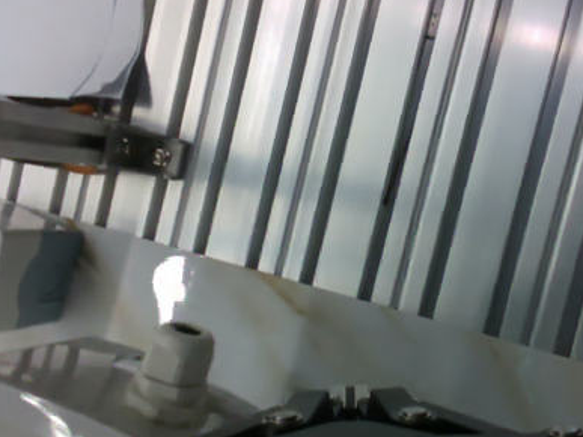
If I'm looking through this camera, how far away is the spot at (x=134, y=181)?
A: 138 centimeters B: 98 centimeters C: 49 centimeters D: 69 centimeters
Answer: C
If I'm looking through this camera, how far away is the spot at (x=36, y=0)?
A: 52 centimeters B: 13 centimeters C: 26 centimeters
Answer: A
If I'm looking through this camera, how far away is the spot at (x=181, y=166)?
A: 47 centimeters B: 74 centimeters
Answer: A
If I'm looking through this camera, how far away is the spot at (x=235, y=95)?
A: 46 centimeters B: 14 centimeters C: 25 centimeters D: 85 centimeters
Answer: A
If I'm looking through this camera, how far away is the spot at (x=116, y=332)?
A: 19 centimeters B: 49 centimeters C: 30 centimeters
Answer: B
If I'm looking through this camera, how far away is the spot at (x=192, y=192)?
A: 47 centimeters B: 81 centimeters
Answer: A
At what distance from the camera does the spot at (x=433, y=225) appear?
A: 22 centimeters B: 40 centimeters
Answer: B
